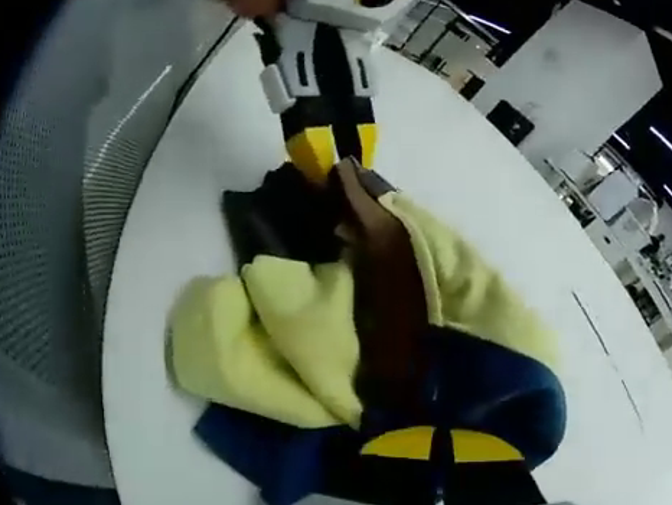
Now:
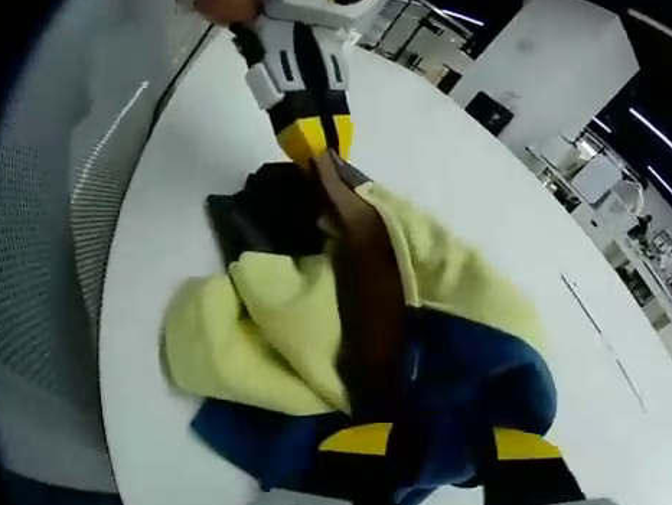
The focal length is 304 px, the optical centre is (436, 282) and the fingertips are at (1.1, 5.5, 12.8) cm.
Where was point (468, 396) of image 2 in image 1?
[486, 418]
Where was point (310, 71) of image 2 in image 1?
[330, 75]
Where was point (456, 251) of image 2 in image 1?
[480, 271]
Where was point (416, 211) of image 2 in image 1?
[440, 226]
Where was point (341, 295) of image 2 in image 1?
[357, 305]
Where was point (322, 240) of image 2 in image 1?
[339, 247]
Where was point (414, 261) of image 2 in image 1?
[439, 279]
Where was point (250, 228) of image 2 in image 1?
[265, 229]
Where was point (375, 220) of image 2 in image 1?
[399, 231]
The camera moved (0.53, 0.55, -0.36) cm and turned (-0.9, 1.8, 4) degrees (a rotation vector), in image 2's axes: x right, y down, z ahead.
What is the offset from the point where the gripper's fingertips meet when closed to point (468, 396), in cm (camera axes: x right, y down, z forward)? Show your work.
In image 1: (486, 418)
Lens distortion: too large to triangulate
Depth ≈ 11.2 cm
Right of the camera ≈ 1.3 cm
Down from the camera ≈ 4.5 cm
From the fingertips = (right, down, depth) - fingertips = (1.3, 4.5, 11.2) - (1.1, 5.5, 12.8) = (0.2, -1.0, -1.6) cm
Between the fingers? maybe
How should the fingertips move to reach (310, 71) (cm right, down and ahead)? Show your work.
In image 1: (330, 75)
Lens distortion: too large to triangulate
Depth ≈ 17.0 cm
Right of the camera ≈ -9.3 cm
Down from the camera ≈ -15.6 cm
From the fingertips = (right, down, depth) - fingertips = (-9.3, -15.6, 17.0) - (1.1, 5.5, 12.8) = (-10.4, -21.1, 4.2) cm
Between the fingers? no
